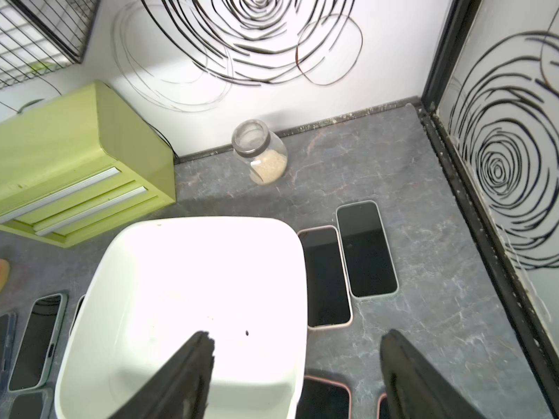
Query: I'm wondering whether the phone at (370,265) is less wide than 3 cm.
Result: No.
